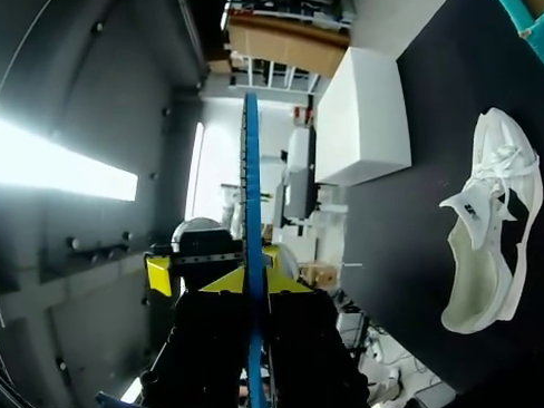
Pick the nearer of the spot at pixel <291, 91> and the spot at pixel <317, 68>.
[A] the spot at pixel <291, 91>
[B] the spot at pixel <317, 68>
[B] the spot at pixel <317, 68>
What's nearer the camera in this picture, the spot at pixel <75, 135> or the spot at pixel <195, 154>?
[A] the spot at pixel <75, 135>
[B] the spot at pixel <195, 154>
[A] the spot at pixel <75, 135>
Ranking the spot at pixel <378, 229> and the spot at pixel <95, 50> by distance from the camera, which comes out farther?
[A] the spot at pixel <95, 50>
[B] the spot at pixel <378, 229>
[A] the spot at pixel <95, 50>
